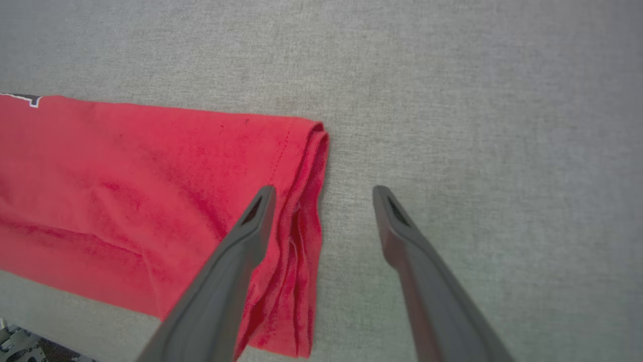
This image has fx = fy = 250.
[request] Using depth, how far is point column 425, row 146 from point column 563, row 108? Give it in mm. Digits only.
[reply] 80
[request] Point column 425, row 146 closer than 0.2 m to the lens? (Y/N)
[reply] Y
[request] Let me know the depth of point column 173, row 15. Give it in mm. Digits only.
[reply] 192
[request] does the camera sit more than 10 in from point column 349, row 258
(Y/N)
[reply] N
